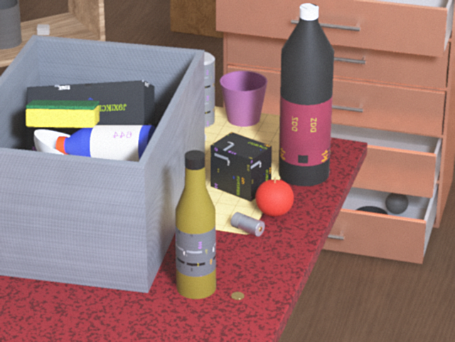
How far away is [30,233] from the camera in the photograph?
7.127 ft

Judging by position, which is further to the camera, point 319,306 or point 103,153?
point 319,306

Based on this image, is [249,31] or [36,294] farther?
[249,31]

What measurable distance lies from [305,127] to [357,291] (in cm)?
122.8

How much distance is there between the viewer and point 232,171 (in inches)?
94.82

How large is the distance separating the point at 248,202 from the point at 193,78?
0.760 feet

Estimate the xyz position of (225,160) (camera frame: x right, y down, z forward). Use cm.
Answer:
(-0.4, -1.7, 240.9)

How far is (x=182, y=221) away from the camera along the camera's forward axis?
2.112 m

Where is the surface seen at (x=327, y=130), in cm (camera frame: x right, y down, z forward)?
(16.8, -6.8, 242.5)

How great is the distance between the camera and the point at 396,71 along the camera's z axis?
11.847ft

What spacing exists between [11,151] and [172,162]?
27.3 centimetres

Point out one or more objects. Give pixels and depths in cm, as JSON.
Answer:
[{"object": "bottle", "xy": [195, 232], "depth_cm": 211.3}, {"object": "cup", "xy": [243, 97], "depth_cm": 260.1}]

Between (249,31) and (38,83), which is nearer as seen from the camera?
(38,83)

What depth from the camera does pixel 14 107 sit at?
93.56 inches

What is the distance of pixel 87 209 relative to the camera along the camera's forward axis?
2.129 m

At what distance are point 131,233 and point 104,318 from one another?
0.131 m

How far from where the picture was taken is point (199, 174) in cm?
208.4

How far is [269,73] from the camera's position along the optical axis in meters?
3.710
